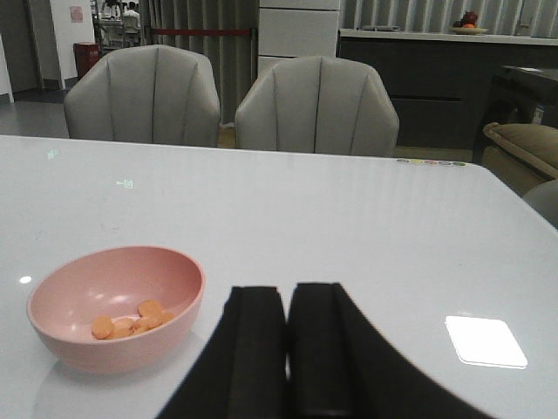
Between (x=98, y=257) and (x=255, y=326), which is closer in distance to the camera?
(x=255, y=326)

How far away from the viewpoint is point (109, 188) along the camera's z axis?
2.280ft

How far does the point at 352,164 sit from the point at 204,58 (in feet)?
2.445

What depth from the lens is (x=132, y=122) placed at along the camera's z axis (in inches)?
54.06

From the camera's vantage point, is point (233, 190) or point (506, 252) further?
point (233, 190)

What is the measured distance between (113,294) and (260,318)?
345 mm

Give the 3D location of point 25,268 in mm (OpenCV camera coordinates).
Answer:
(-275, 76, 474)

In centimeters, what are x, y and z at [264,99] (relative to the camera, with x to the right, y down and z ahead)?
(-3.6, -29.4, 126.1)

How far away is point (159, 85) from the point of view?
1.365m

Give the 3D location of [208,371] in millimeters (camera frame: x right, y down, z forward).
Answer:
(-12, 31, 79)

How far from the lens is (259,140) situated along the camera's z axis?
1261 mm

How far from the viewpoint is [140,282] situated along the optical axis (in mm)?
414

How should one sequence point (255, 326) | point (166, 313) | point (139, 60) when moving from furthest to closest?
1. point (139, 60)
2. point (166, 313)
3. point (255, 326)

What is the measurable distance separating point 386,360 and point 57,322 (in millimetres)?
347

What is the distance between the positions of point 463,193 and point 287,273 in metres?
0.401

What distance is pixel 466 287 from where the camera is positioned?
475mm

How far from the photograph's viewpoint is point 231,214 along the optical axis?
0.619 meters

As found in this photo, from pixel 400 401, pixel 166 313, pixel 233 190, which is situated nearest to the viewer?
pixel 400 401

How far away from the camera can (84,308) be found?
15.09 inches

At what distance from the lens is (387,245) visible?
0.553 meters

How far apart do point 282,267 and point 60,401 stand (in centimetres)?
25.3

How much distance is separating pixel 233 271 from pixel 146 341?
184 millimetres
